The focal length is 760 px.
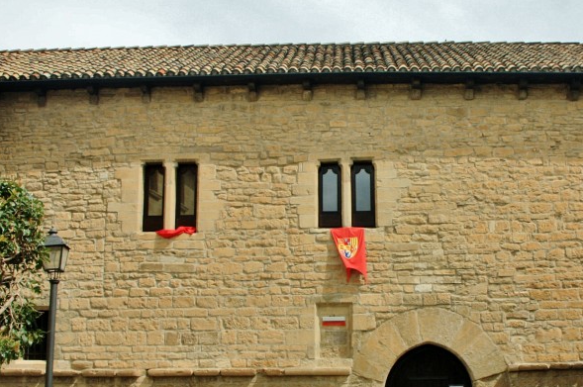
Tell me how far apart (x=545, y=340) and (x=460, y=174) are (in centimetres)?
343

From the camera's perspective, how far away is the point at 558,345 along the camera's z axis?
13160 millimetres

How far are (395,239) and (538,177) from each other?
9.76 ft

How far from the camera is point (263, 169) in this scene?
14487 millimetres

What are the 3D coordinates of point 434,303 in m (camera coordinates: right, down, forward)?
(2.56, 1.97, 13.47)

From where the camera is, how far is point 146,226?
48.1 feet

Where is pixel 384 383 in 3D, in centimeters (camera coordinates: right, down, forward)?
(163, 335, 1321)

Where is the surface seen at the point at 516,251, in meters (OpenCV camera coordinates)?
(4.12, 1.06, 13.65)

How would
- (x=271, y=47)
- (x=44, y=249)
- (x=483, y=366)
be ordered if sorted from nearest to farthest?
(x=44, y=249)
(x=483, y=366)
(x=271, y=47)

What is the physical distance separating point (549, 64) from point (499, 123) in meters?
1.57

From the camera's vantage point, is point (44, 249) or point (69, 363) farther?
point (69, 363)

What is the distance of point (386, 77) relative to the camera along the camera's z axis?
14.5 metres

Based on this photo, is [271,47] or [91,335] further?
[271,47]

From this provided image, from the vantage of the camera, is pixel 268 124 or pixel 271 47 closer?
pixel 268 124

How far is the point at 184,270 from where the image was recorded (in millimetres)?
14162

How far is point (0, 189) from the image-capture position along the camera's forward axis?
299 inches

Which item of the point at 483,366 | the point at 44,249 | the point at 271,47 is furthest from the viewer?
the point at 271,47

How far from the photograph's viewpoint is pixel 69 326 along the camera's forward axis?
14193 millimetres

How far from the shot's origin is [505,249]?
44.9ft

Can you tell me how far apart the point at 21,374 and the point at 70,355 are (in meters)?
0.89

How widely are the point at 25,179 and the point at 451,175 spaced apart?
26.3 ft

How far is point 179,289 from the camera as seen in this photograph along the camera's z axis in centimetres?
1407

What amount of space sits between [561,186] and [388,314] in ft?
13.4
